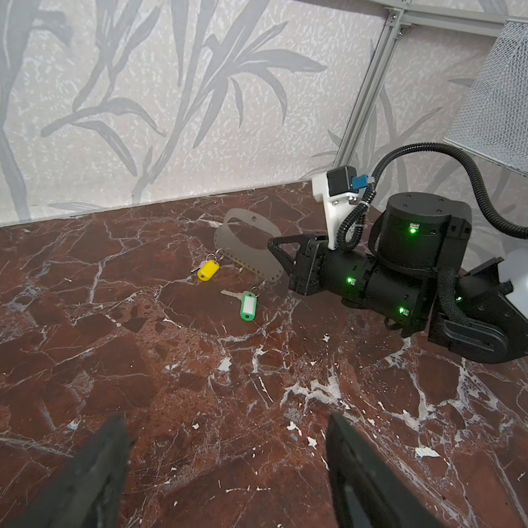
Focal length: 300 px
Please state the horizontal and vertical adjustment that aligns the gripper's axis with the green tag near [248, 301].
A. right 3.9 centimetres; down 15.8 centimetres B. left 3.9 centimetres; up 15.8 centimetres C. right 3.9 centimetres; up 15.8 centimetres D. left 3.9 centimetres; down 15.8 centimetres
A. right 3.9 centimetres; down 15.8 centimetres
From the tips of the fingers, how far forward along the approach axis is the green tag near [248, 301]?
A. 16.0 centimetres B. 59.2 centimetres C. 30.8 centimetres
C. 30.8 centimetres
